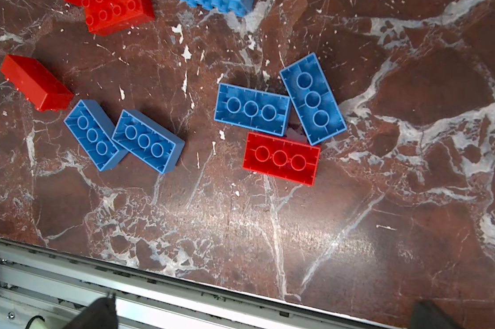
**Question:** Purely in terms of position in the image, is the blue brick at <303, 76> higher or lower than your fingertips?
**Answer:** higher

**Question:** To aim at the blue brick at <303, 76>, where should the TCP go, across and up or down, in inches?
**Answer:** 1.6 in right, then 0.8 in up

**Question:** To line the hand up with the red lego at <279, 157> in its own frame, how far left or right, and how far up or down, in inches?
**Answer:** 0.8 in right, then 1.6 in down

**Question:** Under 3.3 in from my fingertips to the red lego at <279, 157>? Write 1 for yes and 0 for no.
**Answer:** 0

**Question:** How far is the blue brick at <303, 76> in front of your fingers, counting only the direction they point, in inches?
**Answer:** 7.3 in

